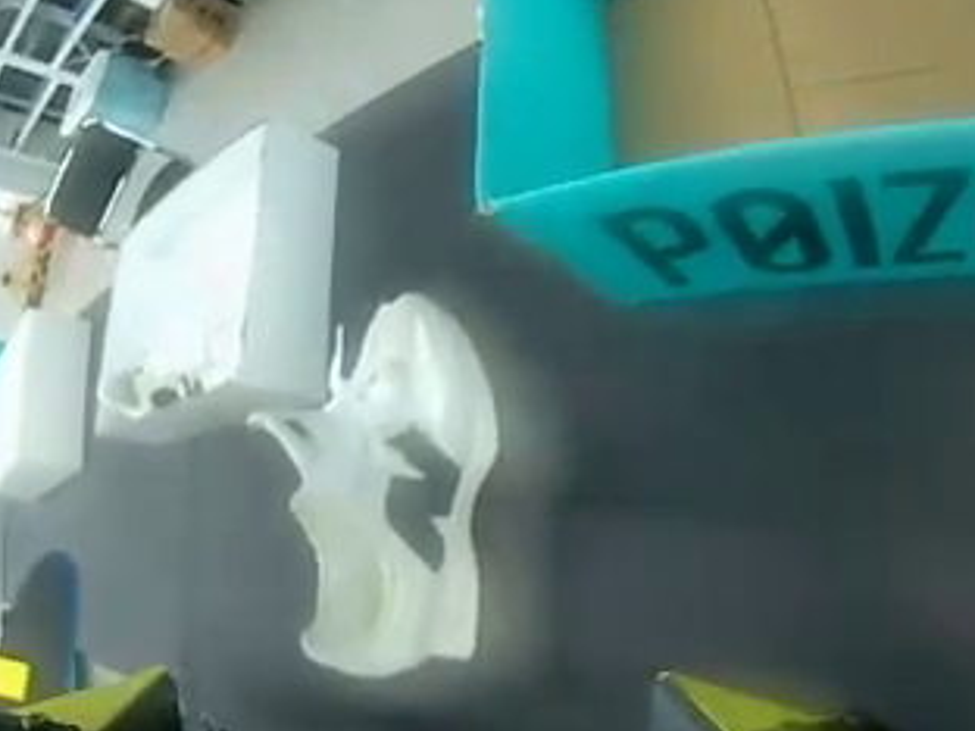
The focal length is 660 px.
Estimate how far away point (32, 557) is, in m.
1.340
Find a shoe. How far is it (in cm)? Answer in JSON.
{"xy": [392, 460], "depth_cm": 45.0}
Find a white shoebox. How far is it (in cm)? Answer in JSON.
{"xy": [217, 335], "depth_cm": 64.3}
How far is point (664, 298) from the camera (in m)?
0.399
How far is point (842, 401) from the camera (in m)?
0.322
